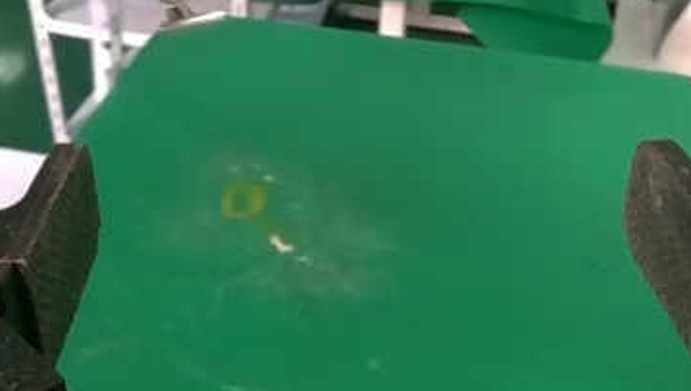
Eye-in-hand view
Does point (126,324) fall at a range of less than 800 millimeters from the camera? Write 1 for yes and 0 for no. Answer: 1
Does point (193,172) fall at a range of less than 1000 millimeters from the camera? Write 1 for yes and 0 for no. Answer: 1
Does point (416,166) fall at a range of less than 1000 millimeters from the camera? Write 1 for yes and 0 for no. Answer: 1
Does point (447,380) fall at a range of less than 400 millimeters from the camera? Write 1 for yes and 0 for no. Answer: 0
